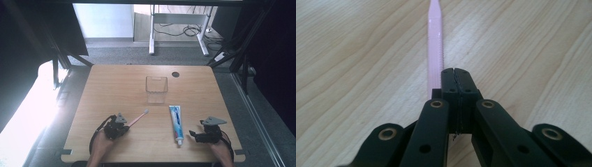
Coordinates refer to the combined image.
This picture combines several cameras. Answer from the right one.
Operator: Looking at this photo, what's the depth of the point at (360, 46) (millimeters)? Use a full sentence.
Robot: The distance from the camera to the point at (360, 46) is 126mm.
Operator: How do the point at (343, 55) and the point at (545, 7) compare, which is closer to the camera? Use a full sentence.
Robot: Of the two, the point at (343, 55) and the point at (545, 7), the one nearest the camera is the point at (343, 55).
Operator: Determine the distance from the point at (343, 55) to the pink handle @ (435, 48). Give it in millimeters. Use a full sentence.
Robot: The point at (343, 55) and the pink handle @ (435, 48) are 76mm apart.
